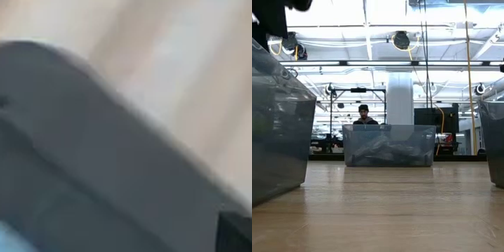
**What's the range from the camera to pixel (103, 159)? (Unit: centimeters) Roughly is fine. Leave out the unit.**
24

**What's the range from the camera to pixel (233, 204)? (Unit: centimeters) Roughly is fine. Leave out the unit.**
28

**What's the range from the camera to pixel (239, 157)? (Unit: centimeters) Roughly is fine. Leave out the unit.**
28

**What's the range from the camera to pixel (144, 61)? (Unit: centimeters) Roughly is fine. Leave out the unit.**
25

**What's the range from the camera to pixel (249, 9)? (Unit: centimeters) Roughly is fine. Leave out the unit.**
28

**What's the range from the camera to pixel (72, 78)? (Unit: centimeters) Roughly is fine. Leave out the unit.**
24

